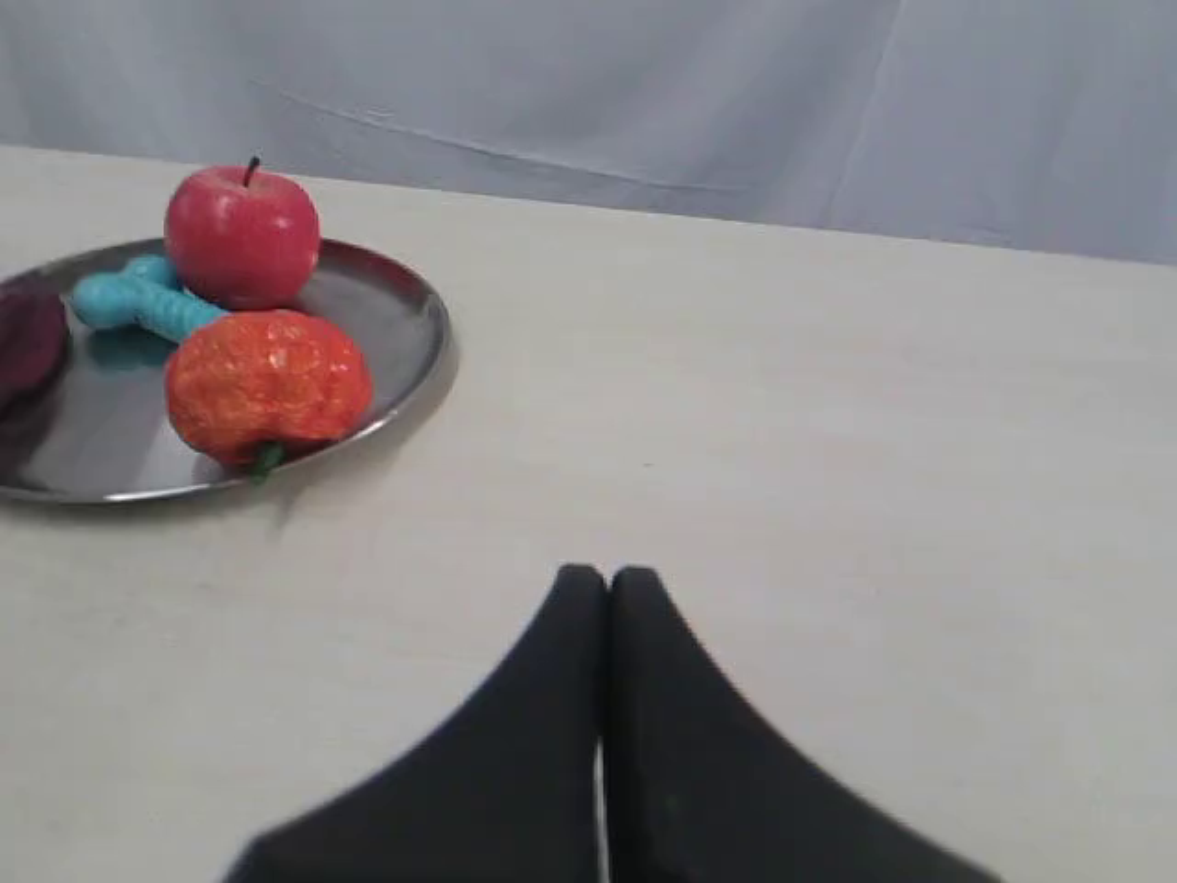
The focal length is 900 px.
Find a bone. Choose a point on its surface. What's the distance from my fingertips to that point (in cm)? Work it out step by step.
Where the fingertips would meet: at (598, 659), depth ≈ 12.0 cm
Bone: at (144, 302), depth ≈ 47.9 cm
Ahead = object depth − fingertip depth = 47.9 − 12.0 = 35.9 cm
Right of the fingertips ≈ -23.3 cm
Down from the fingertips ≈ -8.7 cm
Distance = √(ahead² + right² + down²) = √(35.9² + (-23.3)² + (-8.7)²) = 43.7 cm
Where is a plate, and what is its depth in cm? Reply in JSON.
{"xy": [396, 313], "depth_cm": 52.1}
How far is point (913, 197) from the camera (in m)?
1.035
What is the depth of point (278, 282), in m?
0.501
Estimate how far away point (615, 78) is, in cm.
100.4
